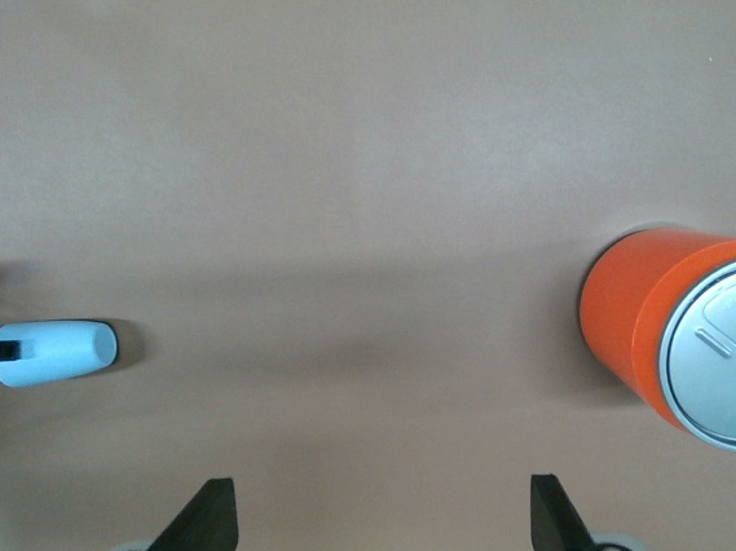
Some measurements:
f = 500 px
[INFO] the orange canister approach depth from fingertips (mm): 231
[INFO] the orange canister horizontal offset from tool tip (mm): right by 243
